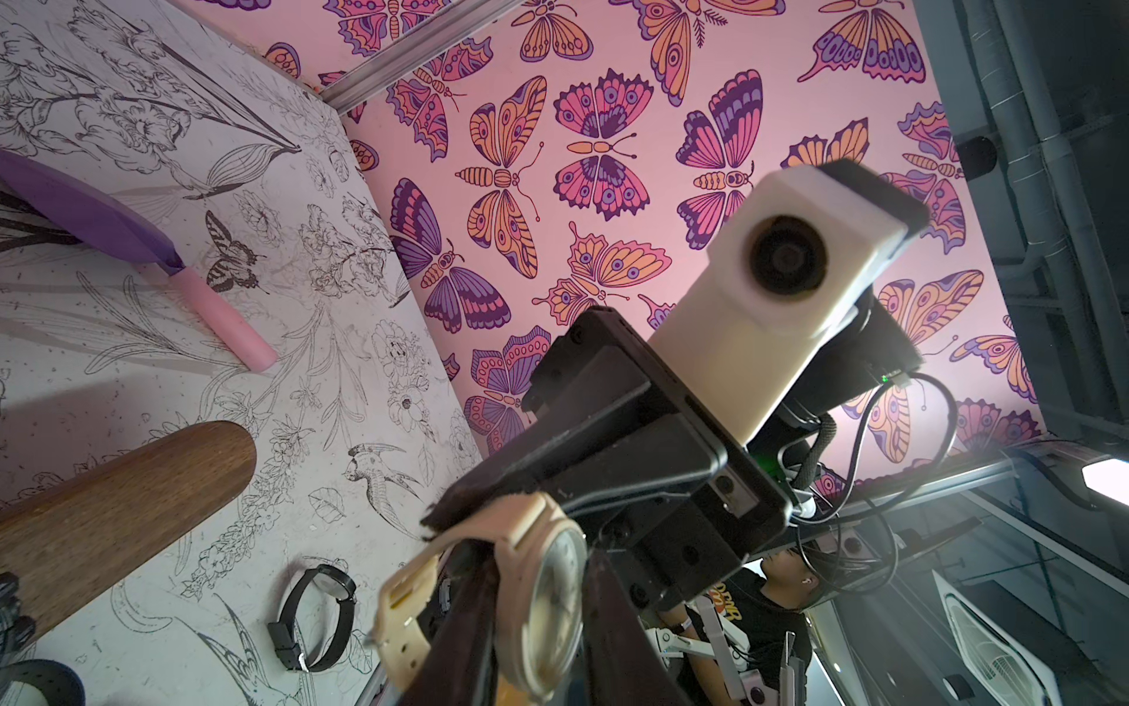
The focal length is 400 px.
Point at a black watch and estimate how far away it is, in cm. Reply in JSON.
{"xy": [331, 579], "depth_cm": 36.5}
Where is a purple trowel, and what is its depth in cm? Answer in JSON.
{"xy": [76, 207], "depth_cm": 27.7}
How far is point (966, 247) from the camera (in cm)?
64.4
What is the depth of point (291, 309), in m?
0.46
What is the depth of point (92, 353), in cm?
27.2
